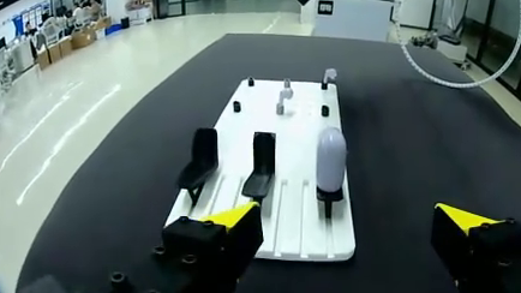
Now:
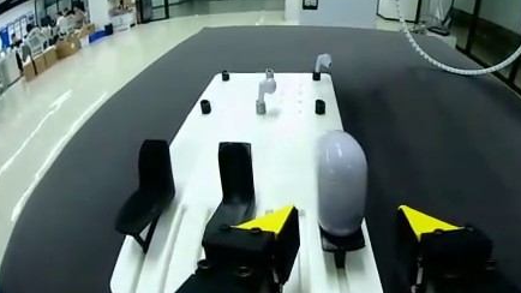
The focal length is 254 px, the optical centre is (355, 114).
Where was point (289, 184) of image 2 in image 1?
[299, 163]
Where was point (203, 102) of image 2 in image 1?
[235, 103]
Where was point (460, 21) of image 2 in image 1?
[472, 30]
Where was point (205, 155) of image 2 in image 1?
[237, 142]
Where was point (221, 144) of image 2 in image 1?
[255, 133]
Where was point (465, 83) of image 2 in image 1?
[454, 95]
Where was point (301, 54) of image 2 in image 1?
[314, 63]
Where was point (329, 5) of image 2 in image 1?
[344, 11]
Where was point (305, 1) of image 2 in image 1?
[320, 6]
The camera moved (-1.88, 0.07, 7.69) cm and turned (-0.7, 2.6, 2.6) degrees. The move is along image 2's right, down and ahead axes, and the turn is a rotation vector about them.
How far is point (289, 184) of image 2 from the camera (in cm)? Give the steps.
Match in image 1: (299, 163)
Lens distortion: small
With the camera's turn undone = (299, 163) rotated by (0.7, -2.6, -2.6) degrees = (289, 163)
Disparity in y = 163 − 184 = -21 px
Pixels from centre = 163 − 114 = 49 px
Depth = (focal length × move down − pixels from centre × move ahead) / disparity = (254 × 0.07 − 49 × 7.69) / (-21) = (17.78 − 376.81) / (-21) = -359.03 / (-21) = 17.1 cm
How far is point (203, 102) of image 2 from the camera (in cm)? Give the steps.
Match in image 1: (235, 103)
Lens distortion: too large to triangulate
Depth ≈ 22.7 cm
